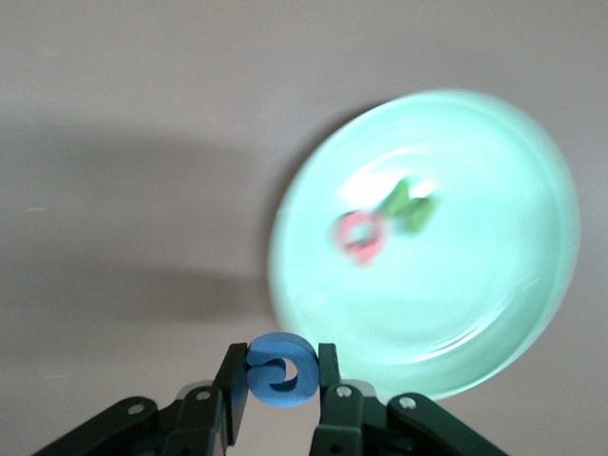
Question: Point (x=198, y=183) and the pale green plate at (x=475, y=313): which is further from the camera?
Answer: the pale green plate at (x=475, y=313)

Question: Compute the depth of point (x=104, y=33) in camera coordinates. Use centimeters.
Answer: 20.0 cm

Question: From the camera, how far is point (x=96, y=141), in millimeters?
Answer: 209 mm

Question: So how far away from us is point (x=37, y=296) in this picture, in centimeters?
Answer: 21.7 cm

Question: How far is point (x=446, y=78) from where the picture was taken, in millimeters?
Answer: 237 mm

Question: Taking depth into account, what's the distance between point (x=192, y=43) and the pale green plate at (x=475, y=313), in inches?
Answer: 10.0 in

